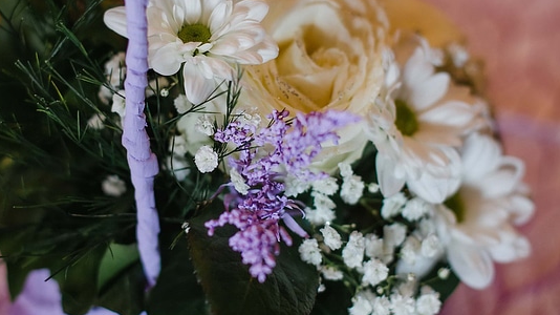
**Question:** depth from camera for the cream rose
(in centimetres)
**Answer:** 40

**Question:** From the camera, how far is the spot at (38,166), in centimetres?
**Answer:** 42

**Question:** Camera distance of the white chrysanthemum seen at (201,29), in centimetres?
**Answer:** 37

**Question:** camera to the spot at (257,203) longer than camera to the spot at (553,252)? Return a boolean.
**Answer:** false

